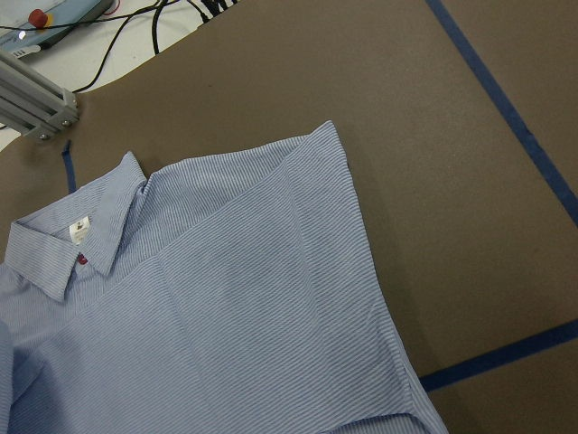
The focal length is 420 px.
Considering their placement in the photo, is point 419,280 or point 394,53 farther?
point 394,53

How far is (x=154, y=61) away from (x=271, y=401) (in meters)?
0.370

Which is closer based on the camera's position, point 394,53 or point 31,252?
point 394,53

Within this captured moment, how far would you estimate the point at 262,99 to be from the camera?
39.3 centimetres

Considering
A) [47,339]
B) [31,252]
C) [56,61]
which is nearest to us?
[47,339]

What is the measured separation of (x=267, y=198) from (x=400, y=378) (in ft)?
0.566

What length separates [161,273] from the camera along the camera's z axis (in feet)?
1.222

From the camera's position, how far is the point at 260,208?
354 millimetres

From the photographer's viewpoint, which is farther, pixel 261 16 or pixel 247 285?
pixel 261 16

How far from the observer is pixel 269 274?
0.333 m

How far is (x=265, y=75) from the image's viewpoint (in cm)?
40.0

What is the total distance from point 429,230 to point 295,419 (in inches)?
6.44

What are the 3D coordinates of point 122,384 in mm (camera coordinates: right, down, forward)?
(-140, 141, 348)

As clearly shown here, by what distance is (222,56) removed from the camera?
42.7 centimetres

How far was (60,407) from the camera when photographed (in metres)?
0.368

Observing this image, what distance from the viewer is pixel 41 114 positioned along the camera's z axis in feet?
1.467

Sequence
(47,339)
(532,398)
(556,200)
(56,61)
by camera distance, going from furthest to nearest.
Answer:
(56,61) > (47,339) > (556,200) > (532,398)

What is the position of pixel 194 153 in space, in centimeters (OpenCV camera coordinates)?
(-9.3, -6.0, 40.4)

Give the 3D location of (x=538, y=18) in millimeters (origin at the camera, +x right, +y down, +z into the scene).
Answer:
(192, -152, 320)

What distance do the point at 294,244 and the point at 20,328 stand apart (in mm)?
300

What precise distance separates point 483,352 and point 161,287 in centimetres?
25.8

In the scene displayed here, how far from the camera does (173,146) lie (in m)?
0.416

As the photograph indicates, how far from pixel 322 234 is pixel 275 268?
4.7 centimetres
